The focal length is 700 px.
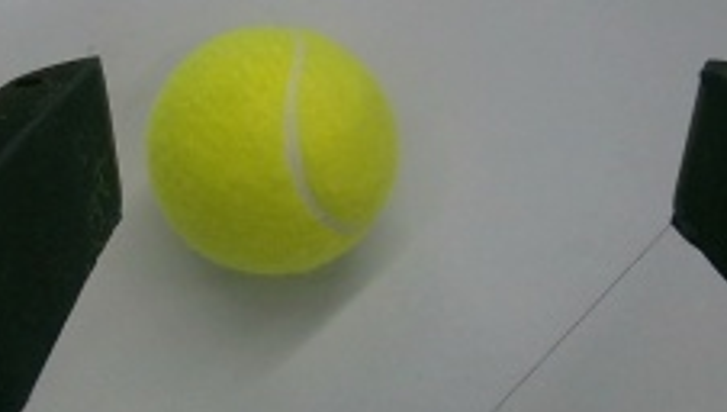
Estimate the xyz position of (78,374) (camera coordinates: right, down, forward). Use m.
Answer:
(-0.076, 0.045, 0.188)

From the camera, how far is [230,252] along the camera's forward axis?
0.17 m

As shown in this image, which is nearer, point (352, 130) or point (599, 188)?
point (352, 130)

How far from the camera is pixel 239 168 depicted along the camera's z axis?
159 millimetres

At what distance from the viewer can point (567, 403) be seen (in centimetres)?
21.0

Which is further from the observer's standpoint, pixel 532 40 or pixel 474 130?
pixel 532 40

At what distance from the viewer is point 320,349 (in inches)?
7.98

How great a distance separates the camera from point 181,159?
164 mm

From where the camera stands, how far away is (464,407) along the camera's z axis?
0.20 meters

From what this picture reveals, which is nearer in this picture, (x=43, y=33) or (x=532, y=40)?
(x=43, y=33)

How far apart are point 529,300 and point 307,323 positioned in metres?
0.07

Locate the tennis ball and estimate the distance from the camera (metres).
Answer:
[271,152], 0.159 metres

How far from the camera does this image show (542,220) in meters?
0.23

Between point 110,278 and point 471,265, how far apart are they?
108 mm

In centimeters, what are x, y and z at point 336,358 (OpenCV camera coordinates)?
(-0.8, 4.3, 20.2)

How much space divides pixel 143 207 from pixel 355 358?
0.254 feet

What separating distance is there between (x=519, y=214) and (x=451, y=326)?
46mm

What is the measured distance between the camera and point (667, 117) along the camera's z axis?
25.9cm
